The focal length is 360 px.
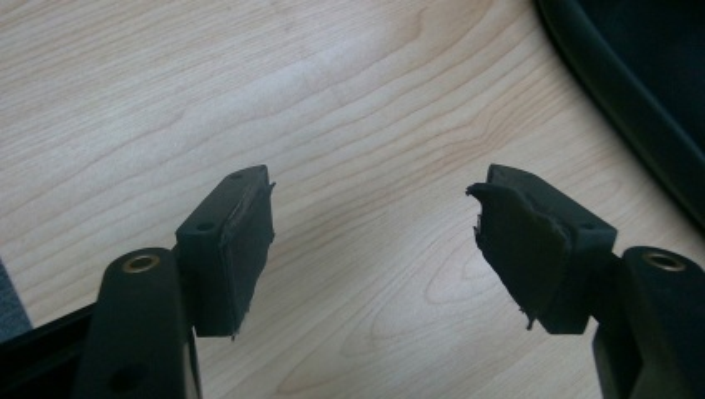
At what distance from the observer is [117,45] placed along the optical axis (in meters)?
0.168

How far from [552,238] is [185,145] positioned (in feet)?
0.499

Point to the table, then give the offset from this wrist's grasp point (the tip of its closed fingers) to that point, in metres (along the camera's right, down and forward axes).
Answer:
(250, 92), offset (-0.054, -0.047, 0.066)

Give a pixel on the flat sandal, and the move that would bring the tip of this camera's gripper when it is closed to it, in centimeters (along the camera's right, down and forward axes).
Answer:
(639, 100), offset (13.6, -4.4, 6.8)

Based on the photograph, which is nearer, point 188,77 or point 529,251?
point 529,251

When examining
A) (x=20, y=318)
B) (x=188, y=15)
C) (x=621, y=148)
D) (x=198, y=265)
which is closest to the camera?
(x=198, y=265)

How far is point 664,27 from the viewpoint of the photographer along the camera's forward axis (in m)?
0.194

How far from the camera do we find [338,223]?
168 millimetres

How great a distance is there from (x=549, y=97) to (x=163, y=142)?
0.199m

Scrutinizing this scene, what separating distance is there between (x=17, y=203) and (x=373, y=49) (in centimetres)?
17.5

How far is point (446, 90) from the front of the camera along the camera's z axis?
0.616 feet

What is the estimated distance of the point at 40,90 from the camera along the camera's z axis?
16.0 centimetres

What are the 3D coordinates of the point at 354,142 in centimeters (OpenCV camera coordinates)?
(0.1, -2.8, 17.6)

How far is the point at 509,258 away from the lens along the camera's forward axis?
0.307 ft

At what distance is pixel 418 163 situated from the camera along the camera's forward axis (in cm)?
17.9

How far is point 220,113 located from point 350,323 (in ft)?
0.374

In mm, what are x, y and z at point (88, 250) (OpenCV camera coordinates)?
(-112, 21, 152)

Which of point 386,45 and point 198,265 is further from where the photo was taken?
point 386,45

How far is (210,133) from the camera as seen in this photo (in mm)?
167
